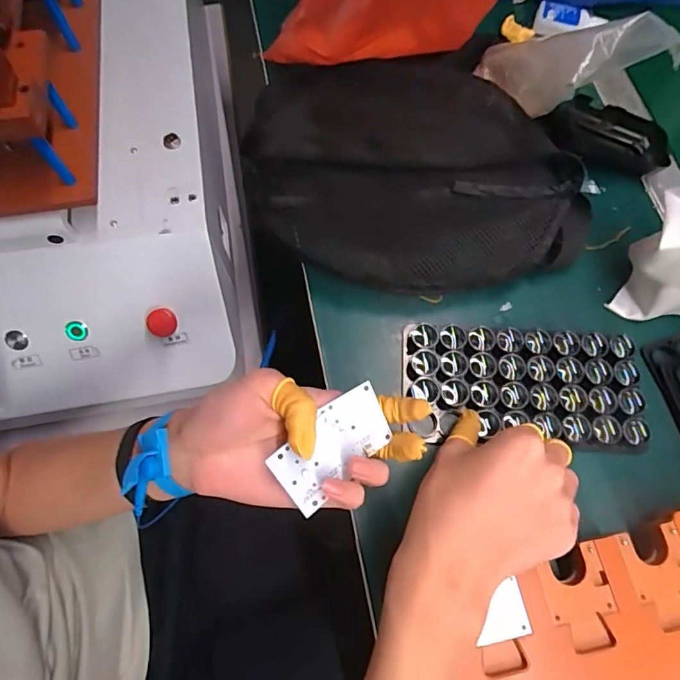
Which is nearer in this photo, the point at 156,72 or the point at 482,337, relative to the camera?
the point at 482,337

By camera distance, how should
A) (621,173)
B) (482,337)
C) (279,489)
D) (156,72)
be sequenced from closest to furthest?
1. (279,489)
2. (482,337)
3. (621,173)
4. (156,72)

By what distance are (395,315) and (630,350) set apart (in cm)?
19.5

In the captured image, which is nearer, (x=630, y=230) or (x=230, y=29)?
(x=630, y=230)

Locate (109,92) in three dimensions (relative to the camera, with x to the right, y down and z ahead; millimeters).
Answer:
(-297, -319, 599)

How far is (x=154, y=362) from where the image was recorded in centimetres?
50.6

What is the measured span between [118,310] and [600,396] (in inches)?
17.80

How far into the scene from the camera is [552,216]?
0.409m

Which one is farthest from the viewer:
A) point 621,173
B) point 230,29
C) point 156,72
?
point 230,29

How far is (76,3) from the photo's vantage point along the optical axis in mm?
480

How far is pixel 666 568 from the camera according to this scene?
314 millimetres

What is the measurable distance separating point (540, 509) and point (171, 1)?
0.697 meters

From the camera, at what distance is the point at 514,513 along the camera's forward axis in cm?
26.5

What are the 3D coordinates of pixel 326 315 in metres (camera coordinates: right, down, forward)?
(-0.012, -0.022, 0.423)

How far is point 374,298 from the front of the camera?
0.408 metres

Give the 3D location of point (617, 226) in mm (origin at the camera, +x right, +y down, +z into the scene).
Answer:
(265, -108, 444)

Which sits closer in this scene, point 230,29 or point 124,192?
point 124,192

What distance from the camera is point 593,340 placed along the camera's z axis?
15.19 inches

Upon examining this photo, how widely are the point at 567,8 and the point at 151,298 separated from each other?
0.553 meters

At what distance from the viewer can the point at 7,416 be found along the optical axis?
0.502m

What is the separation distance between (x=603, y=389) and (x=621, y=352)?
3.7cm

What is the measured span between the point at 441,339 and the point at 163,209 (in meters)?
0.302

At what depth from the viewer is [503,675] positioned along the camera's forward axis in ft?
0.957
